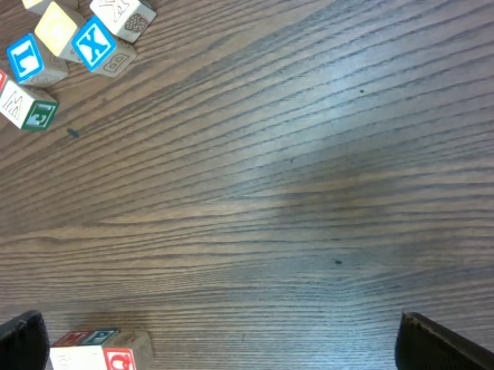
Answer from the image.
[INFO] jaw tip to the pale block at (x=60, y=23) distance: 27.1 centimeters.
[INFO] distance from fingertips to the cube at (x=105, y=51): 23.7 centimeters.
